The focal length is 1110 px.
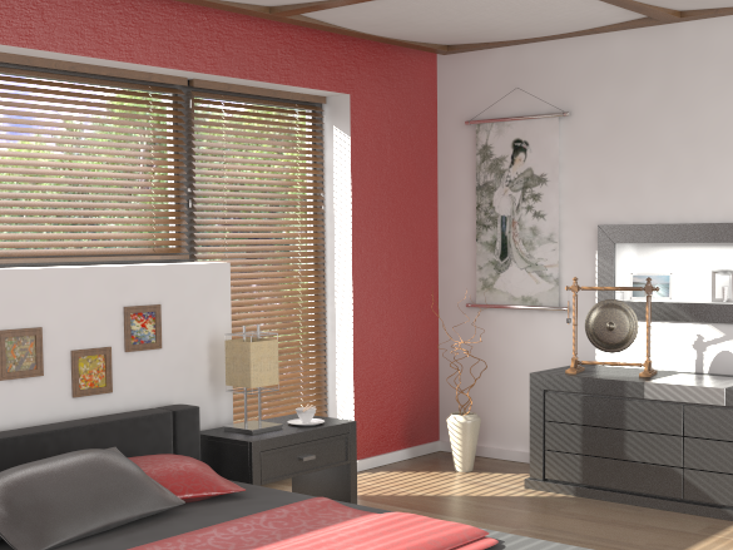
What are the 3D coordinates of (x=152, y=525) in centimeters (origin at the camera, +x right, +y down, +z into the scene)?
(-75, 88, 389)

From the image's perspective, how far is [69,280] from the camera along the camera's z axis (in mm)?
4670

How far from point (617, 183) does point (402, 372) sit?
1654 millimetres

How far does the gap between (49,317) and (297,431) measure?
1240mm

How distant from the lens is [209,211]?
5701mm

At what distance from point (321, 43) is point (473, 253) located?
1.55 metres

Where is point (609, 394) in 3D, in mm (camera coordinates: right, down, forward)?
(1197, 586, 5429)

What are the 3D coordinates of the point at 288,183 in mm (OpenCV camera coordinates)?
(-419, -493, 6047)

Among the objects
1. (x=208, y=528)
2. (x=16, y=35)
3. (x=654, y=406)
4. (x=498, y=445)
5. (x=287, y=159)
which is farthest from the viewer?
(x=498, y=445)

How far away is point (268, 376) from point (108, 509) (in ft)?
4.74

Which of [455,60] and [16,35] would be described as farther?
[455,60]

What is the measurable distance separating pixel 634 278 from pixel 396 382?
150cm

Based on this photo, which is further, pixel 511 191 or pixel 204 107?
pixel 511 191

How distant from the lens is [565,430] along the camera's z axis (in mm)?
5597

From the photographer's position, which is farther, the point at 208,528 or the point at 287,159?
the point at 287,159

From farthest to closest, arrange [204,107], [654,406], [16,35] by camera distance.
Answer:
[204,107] → [654,406] → [16,35]

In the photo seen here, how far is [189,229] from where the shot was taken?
18.3 feet

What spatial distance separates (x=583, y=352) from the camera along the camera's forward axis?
615cm

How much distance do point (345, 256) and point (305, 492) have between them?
1378mm

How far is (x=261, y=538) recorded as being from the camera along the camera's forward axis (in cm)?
360

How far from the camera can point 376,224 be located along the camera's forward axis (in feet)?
20.8

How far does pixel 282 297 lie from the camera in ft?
19.8

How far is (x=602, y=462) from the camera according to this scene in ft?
17.9
